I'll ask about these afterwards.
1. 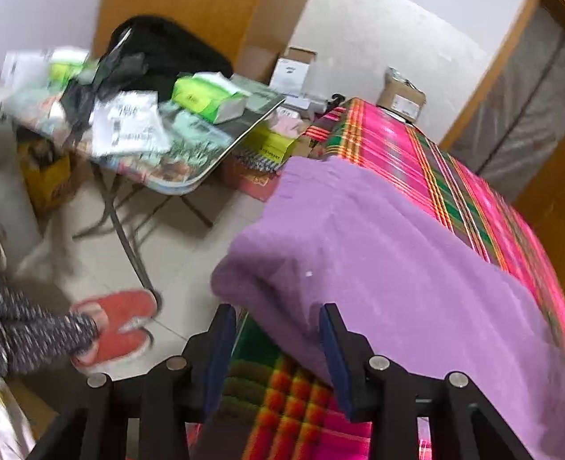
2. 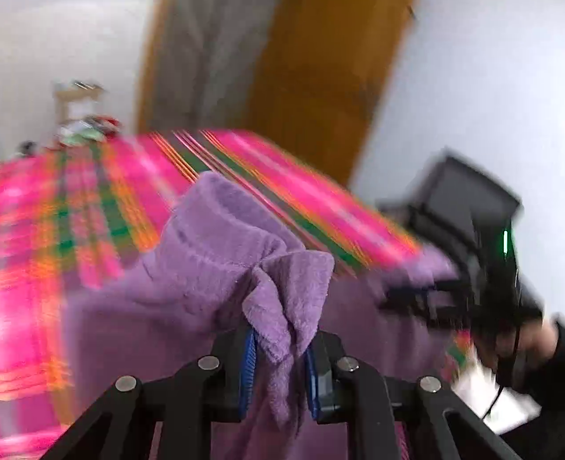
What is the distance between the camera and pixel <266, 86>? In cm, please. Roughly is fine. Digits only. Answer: 161
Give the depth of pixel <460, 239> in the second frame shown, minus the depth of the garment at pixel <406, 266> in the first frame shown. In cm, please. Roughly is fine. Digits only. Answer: 85
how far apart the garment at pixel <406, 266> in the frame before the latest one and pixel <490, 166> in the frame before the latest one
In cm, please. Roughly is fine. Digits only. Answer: 189
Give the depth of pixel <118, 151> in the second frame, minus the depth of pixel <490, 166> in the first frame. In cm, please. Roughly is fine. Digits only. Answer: -93
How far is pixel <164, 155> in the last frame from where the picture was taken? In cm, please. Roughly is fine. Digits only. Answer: 53
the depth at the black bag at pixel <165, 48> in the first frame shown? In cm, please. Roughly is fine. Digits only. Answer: 52
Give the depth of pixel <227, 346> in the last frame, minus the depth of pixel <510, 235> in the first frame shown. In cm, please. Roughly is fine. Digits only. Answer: -34
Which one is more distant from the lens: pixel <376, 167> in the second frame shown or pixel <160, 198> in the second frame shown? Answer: pixel <376, 167> in the second frame shown
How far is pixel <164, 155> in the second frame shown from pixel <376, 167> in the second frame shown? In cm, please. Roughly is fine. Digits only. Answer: 111
